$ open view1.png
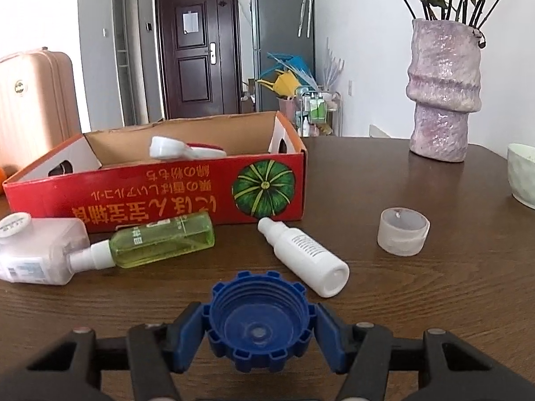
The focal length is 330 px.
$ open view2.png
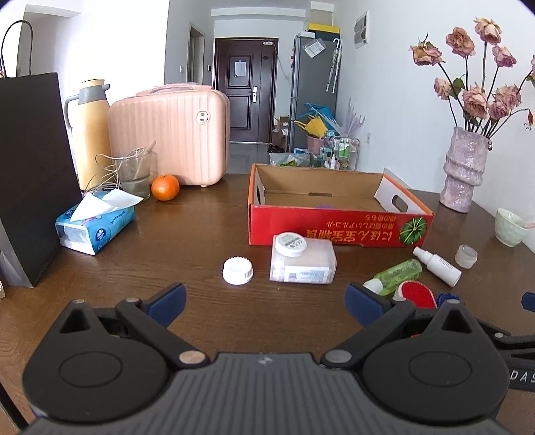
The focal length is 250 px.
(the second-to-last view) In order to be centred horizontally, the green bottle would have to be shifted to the right.
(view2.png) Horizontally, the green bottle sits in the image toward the right.
